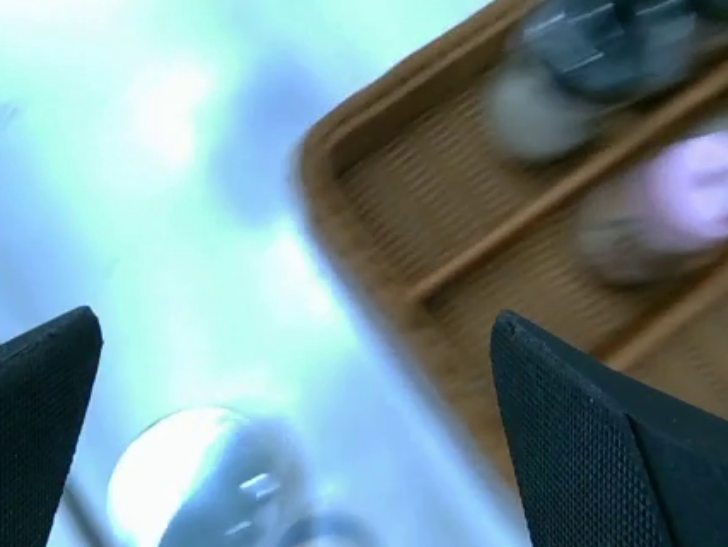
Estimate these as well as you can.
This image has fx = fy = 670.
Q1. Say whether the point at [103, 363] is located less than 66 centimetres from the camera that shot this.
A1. yes

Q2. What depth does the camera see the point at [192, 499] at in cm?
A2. 23.0

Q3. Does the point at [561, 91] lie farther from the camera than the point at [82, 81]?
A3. no

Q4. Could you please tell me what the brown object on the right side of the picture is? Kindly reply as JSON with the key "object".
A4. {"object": "a tray or box with dividers"}

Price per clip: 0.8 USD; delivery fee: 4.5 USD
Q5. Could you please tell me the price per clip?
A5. The price per clip is 0.8 USD.

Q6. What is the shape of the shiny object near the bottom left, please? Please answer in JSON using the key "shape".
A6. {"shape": "round"}

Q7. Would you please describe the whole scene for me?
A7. The view is blurry and shows a pale, bluish, shiny surface with bright reflections. A brown container split into sections holds a few items on the right, and a rounded shiny object sits near the bottom left. Two dark, textured gripper fingers reach in from the lower edges.

